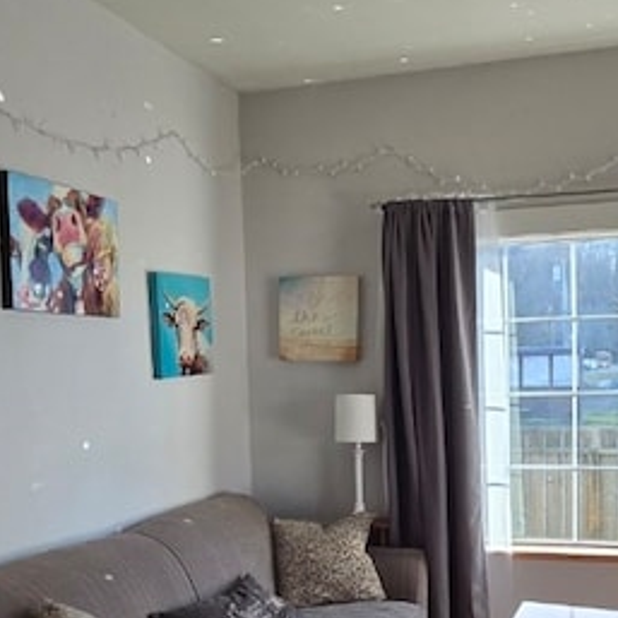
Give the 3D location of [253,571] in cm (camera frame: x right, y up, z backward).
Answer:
(-21, -99, -319)

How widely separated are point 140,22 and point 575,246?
1.89 meters

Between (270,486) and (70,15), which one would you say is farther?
(270,486)

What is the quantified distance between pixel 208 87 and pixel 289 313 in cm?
100

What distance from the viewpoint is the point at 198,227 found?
151 inches

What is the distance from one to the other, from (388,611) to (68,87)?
2.11m

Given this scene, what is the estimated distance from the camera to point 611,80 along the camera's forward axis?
11.6 feet

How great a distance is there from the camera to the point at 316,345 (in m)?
3.89

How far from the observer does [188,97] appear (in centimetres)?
378

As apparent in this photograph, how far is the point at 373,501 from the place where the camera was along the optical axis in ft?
12.4

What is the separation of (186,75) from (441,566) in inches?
88.8

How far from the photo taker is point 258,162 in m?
4.08

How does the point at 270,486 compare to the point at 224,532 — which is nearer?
the point at 224,532

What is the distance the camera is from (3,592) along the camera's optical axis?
88.9 inches

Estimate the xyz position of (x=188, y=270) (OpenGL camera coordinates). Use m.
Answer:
(-0.48, 0.14, -3.72)

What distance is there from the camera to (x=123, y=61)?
337 cm

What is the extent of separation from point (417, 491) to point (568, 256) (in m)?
1.18

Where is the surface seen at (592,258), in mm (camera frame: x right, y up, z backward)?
(1196, 203, -3608)

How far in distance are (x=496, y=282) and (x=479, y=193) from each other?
0.37 m

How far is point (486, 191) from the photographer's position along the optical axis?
366 centimetres

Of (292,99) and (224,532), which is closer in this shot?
(224,532)
